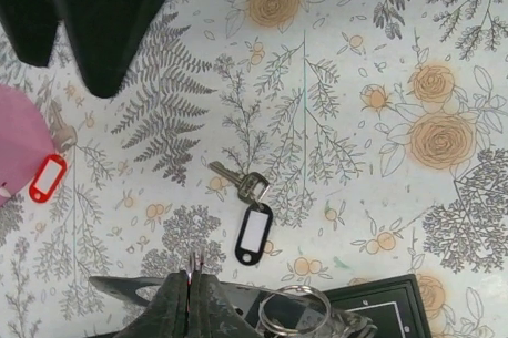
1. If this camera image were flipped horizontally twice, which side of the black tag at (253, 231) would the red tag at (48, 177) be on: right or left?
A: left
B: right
A
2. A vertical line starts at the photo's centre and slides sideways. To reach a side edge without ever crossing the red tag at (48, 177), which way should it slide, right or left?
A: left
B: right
B
